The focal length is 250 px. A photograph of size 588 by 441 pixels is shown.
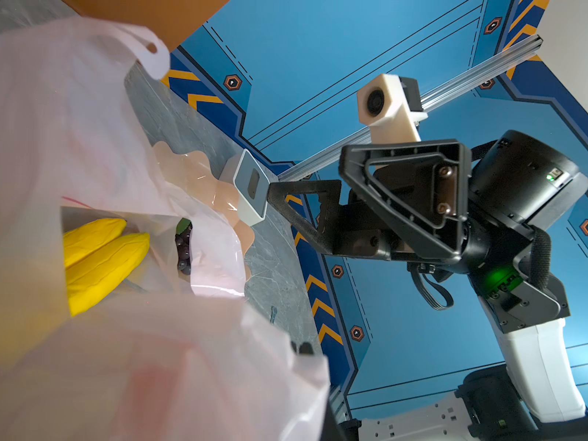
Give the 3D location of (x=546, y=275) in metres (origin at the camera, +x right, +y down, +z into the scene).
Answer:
(0.209, 0.042, 0.199)

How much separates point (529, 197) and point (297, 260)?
709 mm

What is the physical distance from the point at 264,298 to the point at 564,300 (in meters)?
0.504

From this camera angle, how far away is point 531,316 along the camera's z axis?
208mm

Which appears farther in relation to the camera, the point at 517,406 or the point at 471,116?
the point at 471,116

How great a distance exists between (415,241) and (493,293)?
146 mm

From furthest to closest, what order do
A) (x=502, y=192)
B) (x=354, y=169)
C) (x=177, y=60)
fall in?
(x=177, y=60) > (x=502, y=192) > (x=354, y=169)

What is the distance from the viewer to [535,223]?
7.58 inches

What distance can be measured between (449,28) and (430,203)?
756 mm

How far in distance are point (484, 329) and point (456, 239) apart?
2.373ft

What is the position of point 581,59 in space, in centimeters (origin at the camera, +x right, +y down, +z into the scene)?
(77.9, -40.8, 64.0)

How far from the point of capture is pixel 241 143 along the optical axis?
832 millimetres

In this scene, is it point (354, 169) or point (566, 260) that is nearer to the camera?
point (354, 169)

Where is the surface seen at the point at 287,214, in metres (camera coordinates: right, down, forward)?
(-0.005, -0.004, 0.198)

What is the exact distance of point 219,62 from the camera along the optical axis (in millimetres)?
583

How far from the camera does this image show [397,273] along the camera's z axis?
30.89 inches

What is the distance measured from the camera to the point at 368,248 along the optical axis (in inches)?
7.59

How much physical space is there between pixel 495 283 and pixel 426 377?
0.626 meters

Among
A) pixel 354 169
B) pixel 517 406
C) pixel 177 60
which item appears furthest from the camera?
pixel 177 60

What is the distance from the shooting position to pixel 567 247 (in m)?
0.609

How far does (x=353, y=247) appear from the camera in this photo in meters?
0.206

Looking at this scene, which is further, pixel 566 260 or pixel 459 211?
pixel 566 260

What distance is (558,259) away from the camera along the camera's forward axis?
61.3 cm
